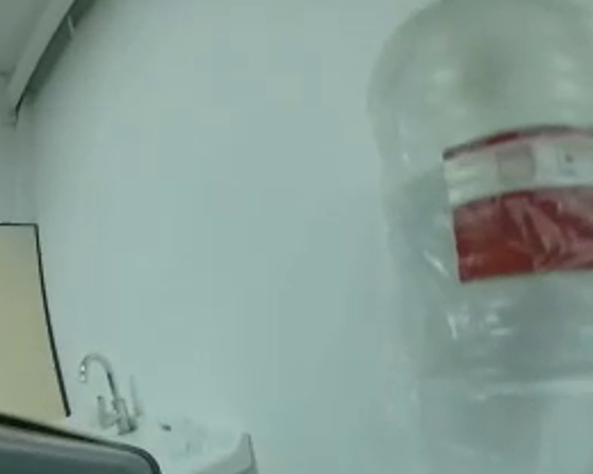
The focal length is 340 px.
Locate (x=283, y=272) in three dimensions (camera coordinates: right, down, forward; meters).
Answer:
(-0.023, 0.064, 0.649)

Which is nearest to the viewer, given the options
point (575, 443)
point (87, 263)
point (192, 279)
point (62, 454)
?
point (62, 454)

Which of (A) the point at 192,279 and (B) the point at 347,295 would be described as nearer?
(B) the point at 347,295

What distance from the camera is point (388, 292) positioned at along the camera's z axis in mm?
523

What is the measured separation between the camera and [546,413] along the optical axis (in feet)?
0.602

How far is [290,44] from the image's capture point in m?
0.715

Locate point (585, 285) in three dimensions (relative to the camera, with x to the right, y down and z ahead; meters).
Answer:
(0.185, 0.018, 0.185)

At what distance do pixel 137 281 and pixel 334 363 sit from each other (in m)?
0.657

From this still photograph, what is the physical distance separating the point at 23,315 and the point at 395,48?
1.791m

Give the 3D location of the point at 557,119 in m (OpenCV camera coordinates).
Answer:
(0.174, -0.093, 0.213)

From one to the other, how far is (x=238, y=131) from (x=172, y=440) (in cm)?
72.8

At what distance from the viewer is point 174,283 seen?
843 millimetres

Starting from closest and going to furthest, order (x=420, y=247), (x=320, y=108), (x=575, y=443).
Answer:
1. (x=575, y=443)
2. (x=420, y=247)
3. (x=320, y=108)

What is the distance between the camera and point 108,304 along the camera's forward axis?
105.5 cm

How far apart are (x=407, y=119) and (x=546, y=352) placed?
0.215m

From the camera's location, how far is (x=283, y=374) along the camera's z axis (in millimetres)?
620

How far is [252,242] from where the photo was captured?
0.704 m

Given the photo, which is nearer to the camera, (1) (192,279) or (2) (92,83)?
(1) (192,279)

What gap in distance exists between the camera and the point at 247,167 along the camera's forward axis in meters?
0.737

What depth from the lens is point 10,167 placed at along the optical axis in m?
1.804

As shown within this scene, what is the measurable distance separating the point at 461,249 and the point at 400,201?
81 millimetres

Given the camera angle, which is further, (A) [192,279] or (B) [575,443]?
(A) [192,279]

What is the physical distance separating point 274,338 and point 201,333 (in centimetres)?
22.1
